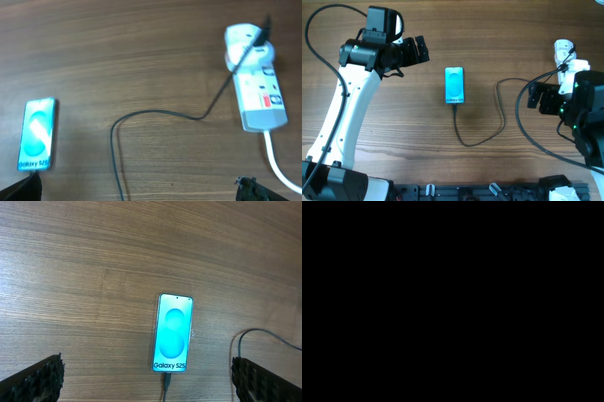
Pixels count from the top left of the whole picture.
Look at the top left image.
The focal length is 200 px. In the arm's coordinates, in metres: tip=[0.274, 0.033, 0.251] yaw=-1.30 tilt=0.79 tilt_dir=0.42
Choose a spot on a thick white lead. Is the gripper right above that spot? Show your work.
Thick white lead: pixel (288, 183)
Where the gripper would land: (162, 187)
Error right in the image ≈ 0.190 m
Error up in the image ≈ 0.005 m
Image right, in the arm's axes = (cos(yaw), sin(yaw)) = (cos(-1.30), sin(-1.30)) = (0.267, -0.964)
Image up, in the arm's axes = (-sin(yaw), cos(yaw)) = (0.964, 0.267)
Move = error right × image right + error up × image up = 0.190 × (0.267, -0.964) + 0.005 × (0.964, 0.267) = (0.056, -0.182) m
New position = tip + move = (0.274, 0.033) + (0.056, -0.182) = (0.330, -0.149) m
Distance to move = √(0.056² + (-0.182)²) = 0.190 m
Lined up (within 0.02 m)? 0.190 ≥ 0.02, so no
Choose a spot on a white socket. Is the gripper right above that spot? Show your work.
White socket: pixel (257, 84)
Where the gripper would land: (162, 187)
Error right in the image ≈ 0.169 m
Error up in the image ≈ 0.166 m
Image right, in the arm's axes = (cos(yaw), sin(yaw)) = (cos(-1.30), sin(-1.30)) = (0.267, -0.964)
Image up, in the arm's axes = (-sin(yaw), cos(yaw)) = (0.964, 0.267)
Move = error right × image right + error up × image up = 0.169 × (0.267, -0.964) + 0.166 × (0.964, 0.267) = (0.205, -0.119) m
New position = tip + move = (0.274, 0.033) + (0.205, -0.119) = (0.479, -0.086) m
Distance to move = √(0.205² + (-0.119)²) = 0.237 m
Lined up (within 0.02 m)? 0.237 ≥ 0.02, so no
